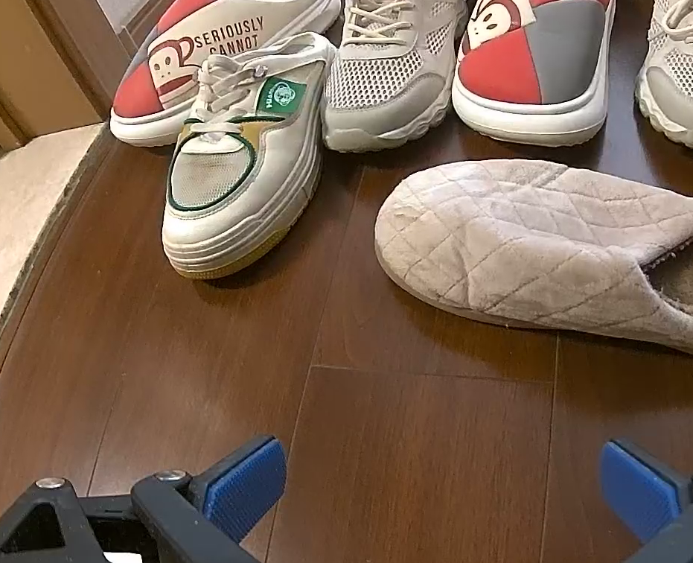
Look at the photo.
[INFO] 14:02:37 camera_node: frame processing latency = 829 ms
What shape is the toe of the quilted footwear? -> The toe of the quilted footwear is rounded.
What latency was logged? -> The logged frame processing latency was 829 ms.
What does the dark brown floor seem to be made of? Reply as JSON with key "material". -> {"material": "wood"}
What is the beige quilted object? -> A slipper
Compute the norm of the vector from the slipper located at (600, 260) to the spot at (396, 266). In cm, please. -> 12.3cm.
